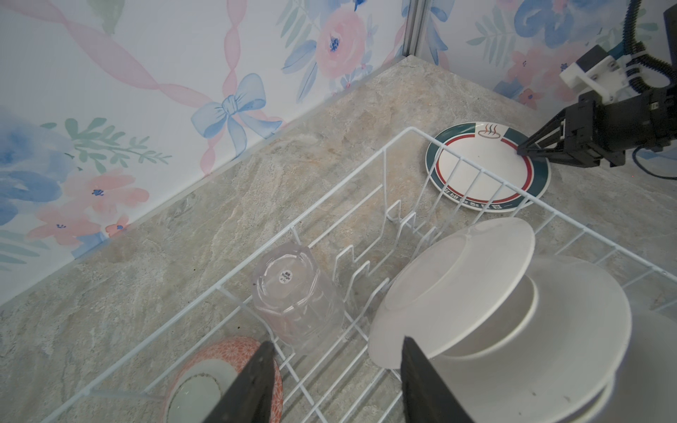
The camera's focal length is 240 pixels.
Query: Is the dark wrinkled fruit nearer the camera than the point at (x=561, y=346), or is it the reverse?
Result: No dark wrinkled fruit visible.
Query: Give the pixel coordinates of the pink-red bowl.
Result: (x=219, y=377)
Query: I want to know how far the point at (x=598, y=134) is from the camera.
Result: 11.7 inches.
